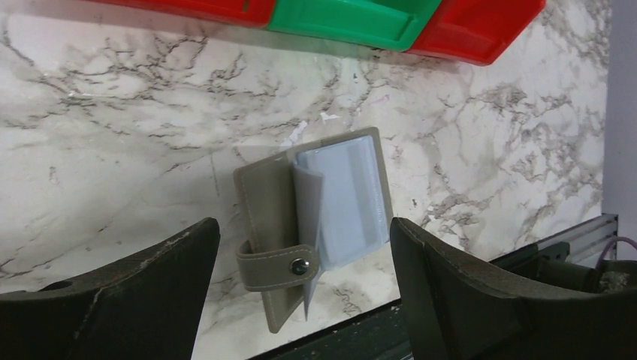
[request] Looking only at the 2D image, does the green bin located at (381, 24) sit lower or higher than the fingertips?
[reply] higher
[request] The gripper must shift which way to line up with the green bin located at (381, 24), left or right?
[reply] right
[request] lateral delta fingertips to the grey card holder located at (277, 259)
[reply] 1.4 cm left
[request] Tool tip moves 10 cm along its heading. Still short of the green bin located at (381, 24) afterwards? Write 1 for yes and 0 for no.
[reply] 1
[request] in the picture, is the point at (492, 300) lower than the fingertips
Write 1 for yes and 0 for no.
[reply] 1
